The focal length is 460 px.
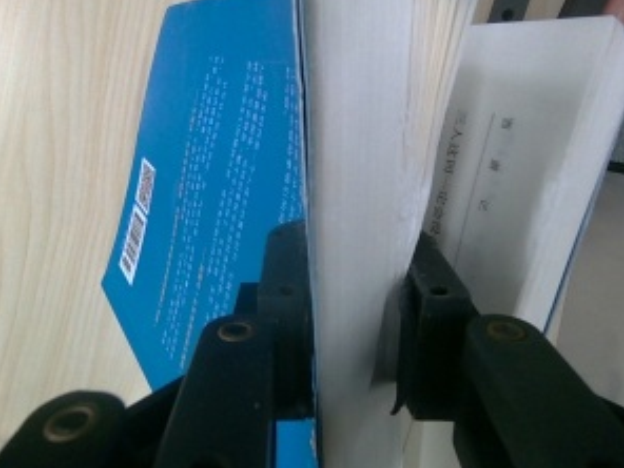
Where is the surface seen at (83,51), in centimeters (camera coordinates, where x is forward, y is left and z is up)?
(31.0, 15.8, 12.6)

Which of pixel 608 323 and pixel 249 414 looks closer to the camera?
pixel 249 414

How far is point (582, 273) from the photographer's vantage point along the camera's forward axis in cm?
37.2

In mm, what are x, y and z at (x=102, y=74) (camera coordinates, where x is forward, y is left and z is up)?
(309, 144, 110)

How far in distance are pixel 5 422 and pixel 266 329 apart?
333 mm

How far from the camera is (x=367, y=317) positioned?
86mm

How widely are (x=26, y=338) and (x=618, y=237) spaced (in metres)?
0.46

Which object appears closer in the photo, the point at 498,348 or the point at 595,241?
the point at 498,348

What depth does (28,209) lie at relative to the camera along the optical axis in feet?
1.02

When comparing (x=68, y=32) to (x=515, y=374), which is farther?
(x=68, y=32)

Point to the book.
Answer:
(211, 176)

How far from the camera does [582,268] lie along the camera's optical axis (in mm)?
373

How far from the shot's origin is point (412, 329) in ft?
0.27

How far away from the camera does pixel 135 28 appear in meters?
0.31

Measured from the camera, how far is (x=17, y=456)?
51 mm

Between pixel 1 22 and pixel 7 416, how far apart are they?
0.904 feet

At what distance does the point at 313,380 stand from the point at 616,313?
37.3cm

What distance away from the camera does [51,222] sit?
30.9 centimetres
